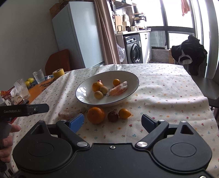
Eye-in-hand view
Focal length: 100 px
Tell me the width of the small dark red fruit seen at <112, 116> in the real world.
a) 2.6 centimetres b) 1.5 centimetres
-> a
In the real world, how wide is the small yellow fruit seen at <124, 113>? (Unit: centimeters)
-> 2.7 centimetres
Which is the more faraway one, the small yellow fruit seen at <124, 113> or the white bowl seen at <131, 78>?
a) the small yellow fruit b) the white bowl
-> b
